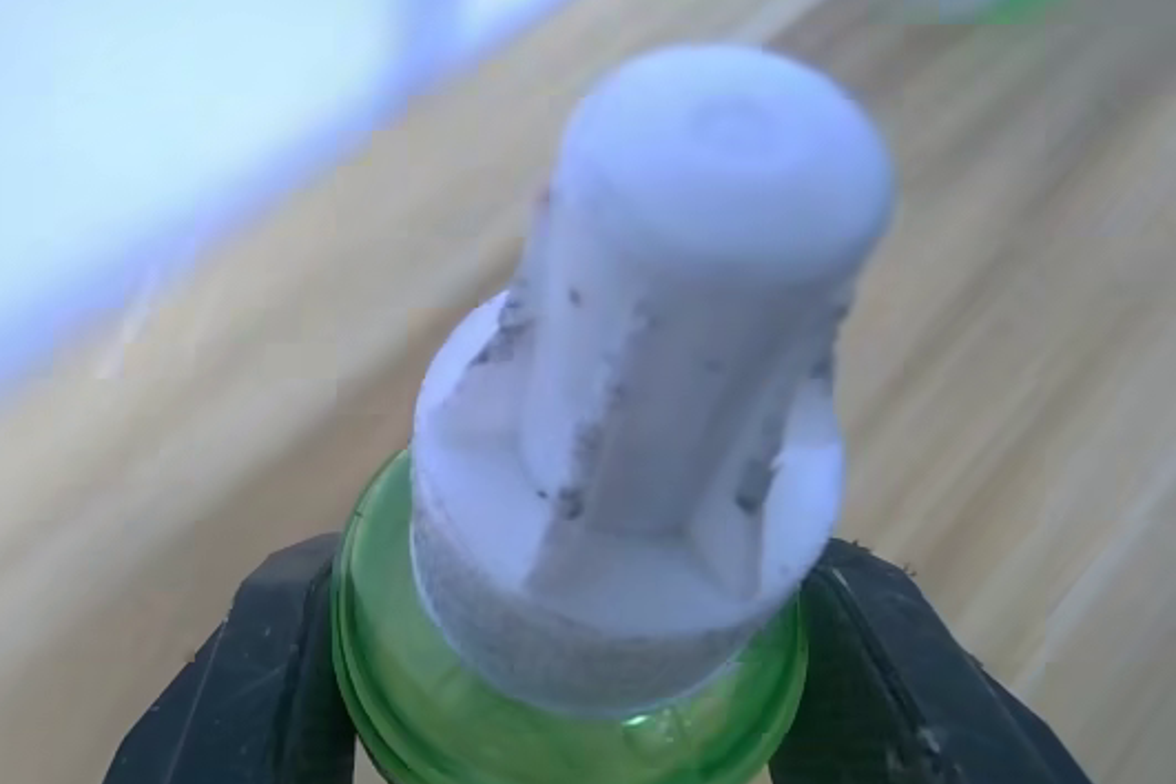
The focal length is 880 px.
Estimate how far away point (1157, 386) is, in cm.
18.7
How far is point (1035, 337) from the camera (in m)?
0.20
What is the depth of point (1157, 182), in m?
0.22
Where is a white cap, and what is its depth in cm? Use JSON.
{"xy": [687, 512], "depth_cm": 5.5}
